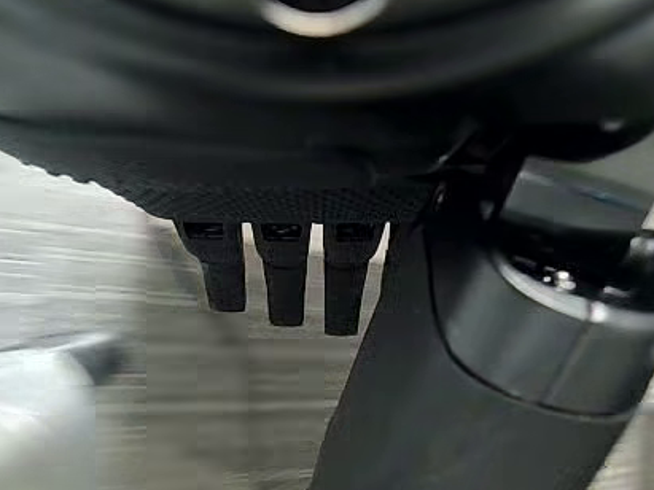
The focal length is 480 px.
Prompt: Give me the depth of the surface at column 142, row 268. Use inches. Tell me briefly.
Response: About 24 inches from the camera.

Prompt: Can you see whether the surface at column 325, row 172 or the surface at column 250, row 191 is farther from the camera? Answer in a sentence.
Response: That's the surface at column 250, row 191.

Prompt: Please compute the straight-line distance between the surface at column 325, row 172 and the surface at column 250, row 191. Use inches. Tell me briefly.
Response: Looks like 1 inch.

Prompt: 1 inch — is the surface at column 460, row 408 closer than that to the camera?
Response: No.

